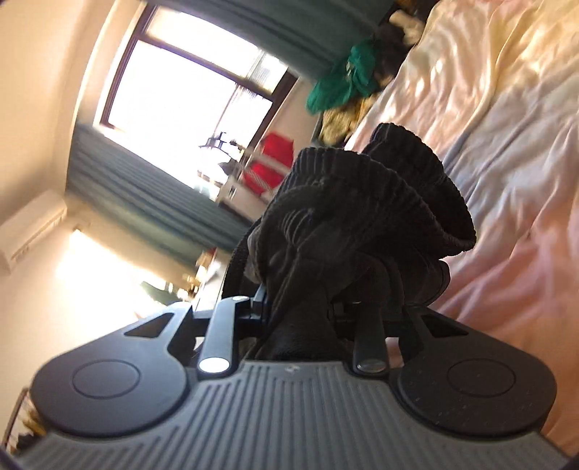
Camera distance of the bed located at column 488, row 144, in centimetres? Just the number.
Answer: 29.2
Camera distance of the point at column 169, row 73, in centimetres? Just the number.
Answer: 170.4
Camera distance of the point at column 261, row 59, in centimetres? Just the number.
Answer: 165.5
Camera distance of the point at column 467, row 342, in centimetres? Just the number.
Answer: 5.8
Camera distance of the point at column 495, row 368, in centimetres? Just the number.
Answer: 4.5
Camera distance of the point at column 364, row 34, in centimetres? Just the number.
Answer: 135.6
